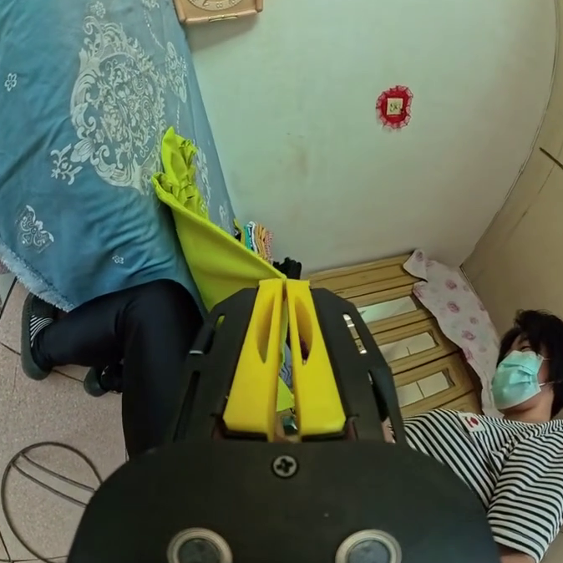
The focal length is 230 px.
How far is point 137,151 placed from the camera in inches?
19.74

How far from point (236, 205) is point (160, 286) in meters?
1.66

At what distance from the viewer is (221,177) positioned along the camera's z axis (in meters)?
1.69

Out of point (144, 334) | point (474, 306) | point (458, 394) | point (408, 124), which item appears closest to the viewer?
point (144, 334)

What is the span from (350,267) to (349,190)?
3.816 feet

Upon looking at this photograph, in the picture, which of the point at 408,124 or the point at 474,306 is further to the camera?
the point at 474,306

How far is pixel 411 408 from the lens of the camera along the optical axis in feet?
6.67

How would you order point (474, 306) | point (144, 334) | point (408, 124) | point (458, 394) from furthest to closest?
1. point (474, 306)
2. point (458, 394)
3. point (408, 124)
4. point (144, 334)

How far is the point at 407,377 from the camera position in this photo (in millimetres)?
2227

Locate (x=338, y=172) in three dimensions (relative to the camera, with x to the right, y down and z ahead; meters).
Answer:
(0.513, -0.983, 1.958)

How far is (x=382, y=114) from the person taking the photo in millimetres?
1524

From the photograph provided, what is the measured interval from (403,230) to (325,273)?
115.4 cm

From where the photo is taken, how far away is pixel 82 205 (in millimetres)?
375

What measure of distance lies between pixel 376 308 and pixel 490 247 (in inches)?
94.52

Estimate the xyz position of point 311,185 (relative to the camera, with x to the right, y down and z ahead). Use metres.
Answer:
(0.269, -0.879, 2.035)

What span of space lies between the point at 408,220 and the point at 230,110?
7.503ft

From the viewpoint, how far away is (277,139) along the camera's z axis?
163.4 centimetres

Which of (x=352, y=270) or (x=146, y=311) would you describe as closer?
(x=146, y=311)

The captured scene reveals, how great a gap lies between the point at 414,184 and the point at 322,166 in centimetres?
108.3

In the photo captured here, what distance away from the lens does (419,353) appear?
7.664 ft

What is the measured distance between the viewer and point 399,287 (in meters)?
2.77

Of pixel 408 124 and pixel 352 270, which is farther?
pixel 352 270

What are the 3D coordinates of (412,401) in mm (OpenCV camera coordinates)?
(1398, 1269, 2078)
